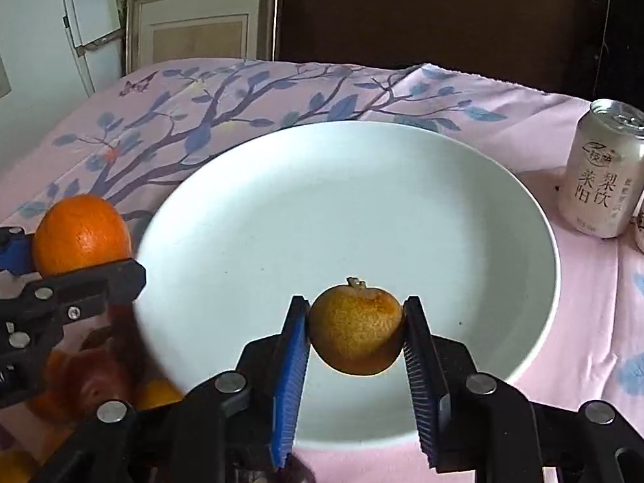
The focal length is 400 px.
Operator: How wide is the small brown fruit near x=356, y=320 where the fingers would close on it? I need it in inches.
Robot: 1.1 in
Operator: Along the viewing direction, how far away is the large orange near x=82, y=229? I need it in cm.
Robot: 13.2 cm
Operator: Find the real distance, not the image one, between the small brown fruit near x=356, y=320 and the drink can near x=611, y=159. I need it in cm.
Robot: 21.5 cm
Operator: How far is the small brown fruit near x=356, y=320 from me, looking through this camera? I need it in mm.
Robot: 107 mm
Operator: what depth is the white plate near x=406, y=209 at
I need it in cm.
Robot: 28.9 cm
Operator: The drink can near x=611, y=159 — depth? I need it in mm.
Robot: 224 mm
